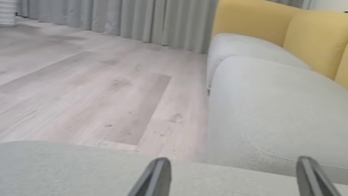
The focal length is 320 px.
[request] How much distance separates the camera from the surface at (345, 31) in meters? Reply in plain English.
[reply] 1.54 m or so.
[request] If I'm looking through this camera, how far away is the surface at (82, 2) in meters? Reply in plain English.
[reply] 3.67 m or so.
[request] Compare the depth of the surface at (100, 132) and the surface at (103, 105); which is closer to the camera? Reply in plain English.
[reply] It looks like the surface at (100, 132) is nearer.
